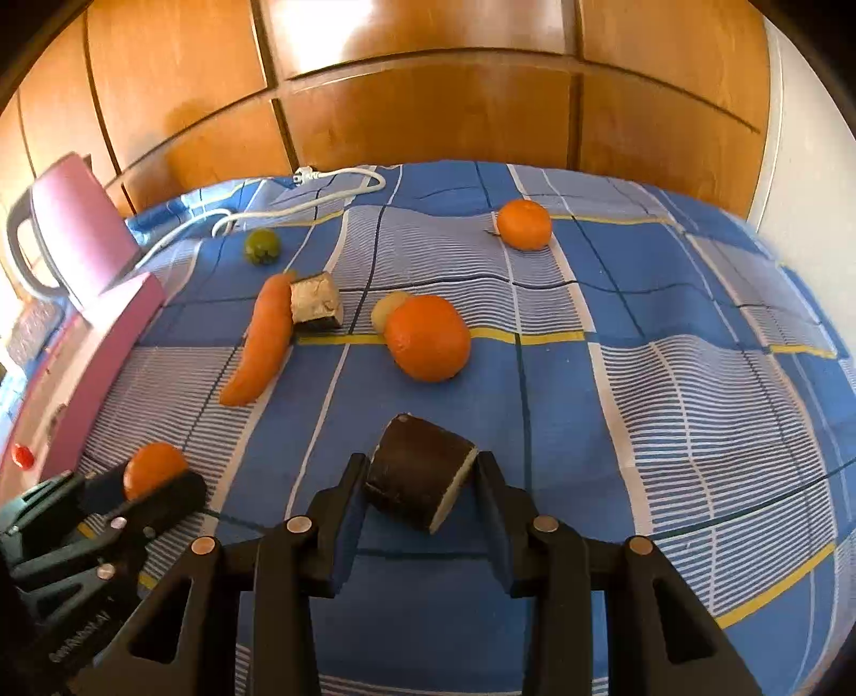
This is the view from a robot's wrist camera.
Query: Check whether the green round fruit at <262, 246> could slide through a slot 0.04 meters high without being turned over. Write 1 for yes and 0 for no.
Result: 1
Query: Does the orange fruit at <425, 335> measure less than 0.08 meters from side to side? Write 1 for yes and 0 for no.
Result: 1
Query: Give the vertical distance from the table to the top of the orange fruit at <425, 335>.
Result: About 0.031 meters
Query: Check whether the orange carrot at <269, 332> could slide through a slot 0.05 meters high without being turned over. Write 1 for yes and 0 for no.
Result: 1
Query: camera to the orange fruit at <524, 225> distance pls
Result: About 0.203 meters
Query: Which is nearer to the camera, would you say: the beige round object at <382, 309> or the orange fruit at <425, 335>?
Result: The orange fruit
